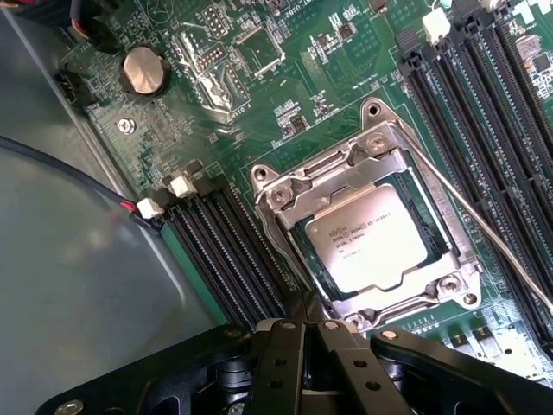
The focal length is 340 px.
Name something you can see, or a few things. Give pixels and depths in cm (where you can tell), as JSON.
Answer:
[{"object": "motherboard", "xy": [327, 95], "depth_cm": 14.5}, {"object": "thin wire lever", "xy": [481, 222]}, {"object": "coin cell battery", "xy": [142, 68], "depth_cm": 15.3}, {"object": "cpu", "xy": [367, 239], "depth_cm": 14.8}]

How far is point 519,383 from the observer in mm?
78

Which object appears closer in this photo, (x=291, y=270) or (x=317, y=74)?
(x=317, y=74)

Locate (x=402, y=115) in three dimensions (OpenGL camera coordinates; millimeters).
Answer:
(52, 40, -141)

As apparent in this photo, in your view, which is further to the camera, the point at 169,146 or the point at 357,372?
the point at 169,146

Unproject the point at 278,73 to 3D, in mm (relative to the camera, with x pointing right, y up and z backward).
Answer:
(1, 60, -147)

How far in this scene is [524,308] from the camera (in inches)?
5.81

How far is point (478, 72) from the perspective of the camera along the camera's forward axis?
0.129 m

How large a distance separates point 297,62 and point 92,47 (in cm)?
10.0

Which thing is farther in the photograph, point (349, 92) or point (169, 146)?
point (169, 146)

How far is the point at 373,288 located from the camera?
0.154m

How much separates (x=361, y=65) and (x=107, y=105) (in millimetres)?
121

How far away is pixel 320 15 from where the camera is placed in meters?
0.138

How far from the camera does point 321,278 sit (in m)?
0.162

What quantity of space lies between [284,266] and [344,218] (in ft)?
0.130

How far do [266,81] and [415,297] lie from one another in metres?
0.117

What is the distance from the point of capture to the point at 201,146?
162 millimetres

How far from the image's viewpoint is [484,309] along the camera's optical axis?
0.504 ft
